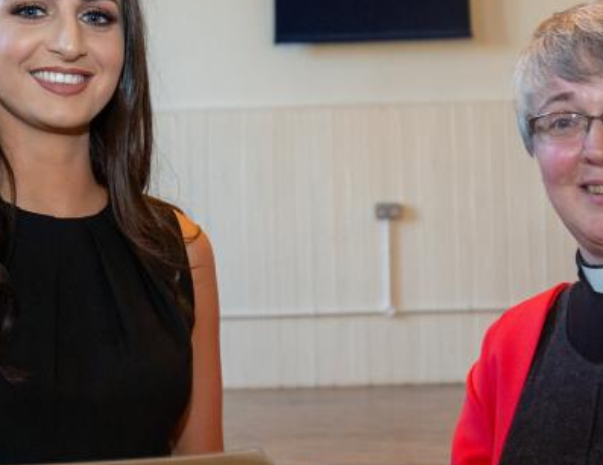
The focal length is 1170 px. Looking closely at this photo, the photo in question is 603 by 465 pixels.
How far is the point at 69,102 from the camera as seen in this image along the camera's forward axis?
4.49ft

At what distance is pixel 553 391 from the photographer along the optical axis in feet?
4.40

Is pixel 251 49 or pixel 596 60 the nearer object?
pixel 596 60

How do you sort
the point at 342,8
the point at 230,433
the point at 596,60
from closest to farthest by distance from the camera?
the point at 596,60
the point at 230,433
the point at 342,8

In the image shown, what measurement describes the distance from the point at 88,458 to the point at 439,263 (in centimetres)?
579

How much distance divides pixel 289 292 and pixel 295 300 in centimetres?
6

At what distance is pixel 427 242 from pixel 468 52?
115 centimetres

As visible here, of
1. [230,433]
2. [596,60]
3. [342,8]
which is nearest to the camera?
[596,60]

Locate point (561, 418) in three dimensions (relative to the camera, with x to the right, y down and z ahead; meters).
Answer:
(0.30, 0.21, 1.31)

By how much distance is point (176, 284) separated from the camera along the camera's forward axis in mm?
1440

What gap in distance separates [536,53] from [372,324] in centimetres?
570

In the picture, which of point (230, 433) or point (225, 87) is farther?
point (225, 87)

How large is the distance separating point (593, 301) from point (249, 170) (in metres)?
5.80

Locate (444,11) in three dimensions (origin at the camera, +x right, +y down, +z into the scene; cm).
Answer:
(83, -127, 678)

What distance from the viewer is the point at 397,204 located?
699cm

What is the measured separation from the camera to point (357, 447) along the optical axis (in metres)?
4.02

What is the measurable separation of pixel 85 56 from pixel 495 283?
18.9ft

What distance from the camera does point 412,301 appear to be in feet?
22.9

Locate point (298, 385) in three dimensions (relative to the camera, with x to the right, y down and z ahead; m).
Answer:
(-0.02, 0.93, 7.06)

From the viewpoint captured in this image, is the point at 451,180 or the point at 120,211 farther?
the point at 451,180

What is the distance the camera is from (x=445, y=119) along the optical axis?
6.99 metres

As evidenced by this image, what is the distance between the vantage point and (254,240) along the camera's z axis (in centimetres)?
708

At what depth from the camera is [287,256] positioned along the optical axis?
23.2ft
